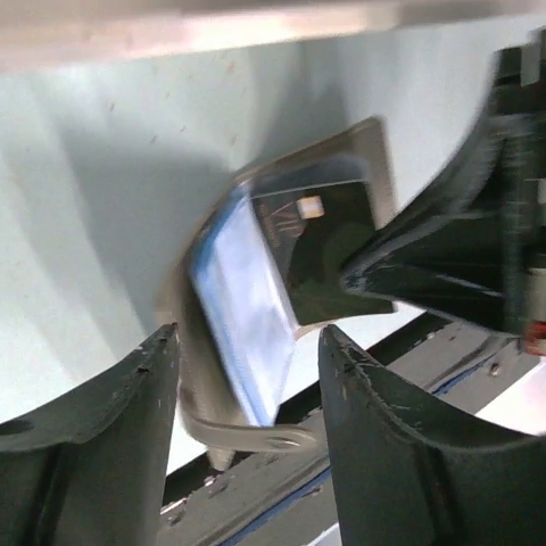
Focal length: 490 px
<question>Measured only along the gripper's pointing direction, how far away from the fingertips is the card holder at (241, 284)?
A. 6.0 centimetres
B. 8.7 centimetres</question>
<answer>A</answer>
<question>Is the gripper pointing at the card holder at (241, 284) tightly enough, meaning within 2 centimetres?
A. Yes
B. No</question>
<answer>B</answer>
